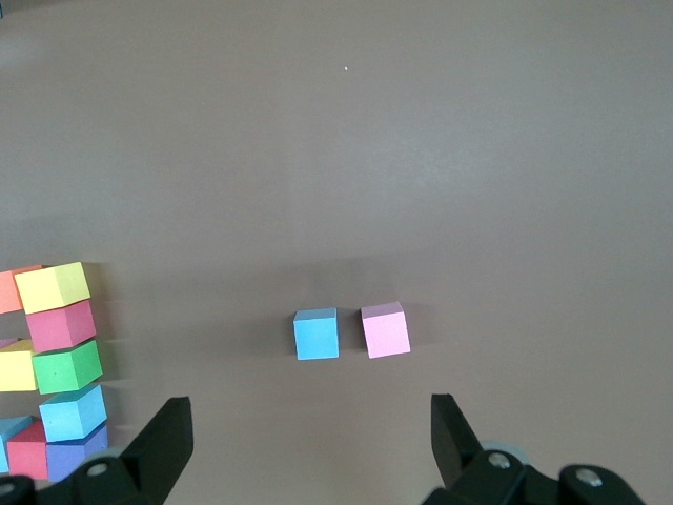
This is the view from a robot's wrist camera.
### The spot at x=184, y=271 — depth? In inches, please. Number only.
25.4

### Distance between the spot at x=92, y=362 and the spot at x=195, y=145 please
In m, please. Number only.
0.381

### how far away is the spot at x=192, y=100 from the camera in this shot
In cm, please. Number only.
61.0

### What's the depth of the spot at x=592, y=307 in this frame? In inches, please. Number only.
24.6

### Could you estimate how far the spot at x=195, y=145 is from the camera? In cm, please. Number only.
61.8

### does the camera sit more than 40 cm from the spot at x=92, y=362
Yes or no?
Yes

